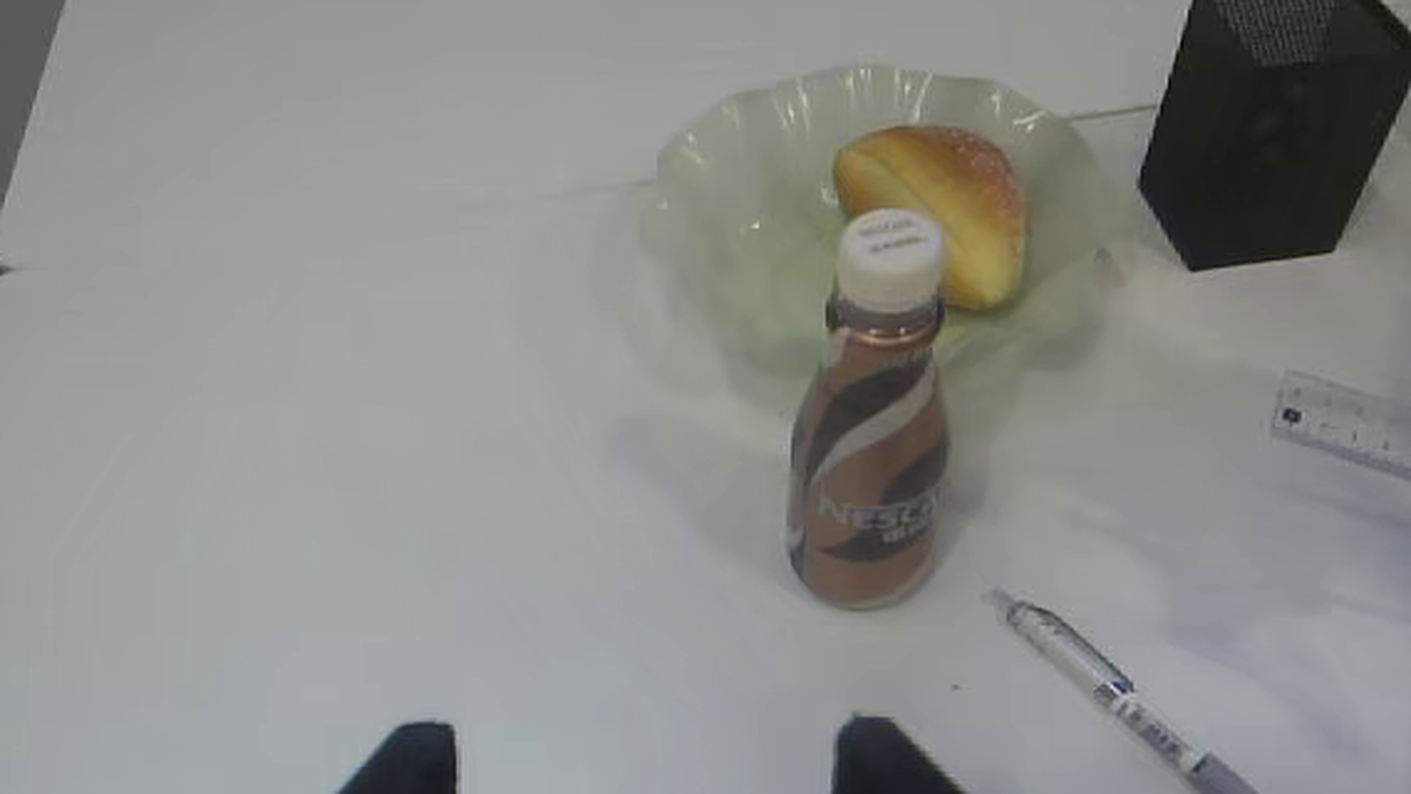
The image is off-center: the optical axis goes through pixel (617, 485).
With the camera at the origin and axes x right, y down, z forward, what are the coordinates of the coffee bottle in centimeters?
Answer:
[8.5, -0.7, 41.5]
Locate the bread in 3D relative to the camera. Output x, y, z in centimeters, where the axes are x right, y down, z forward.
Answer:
[14.2, -13.3, 55.1]
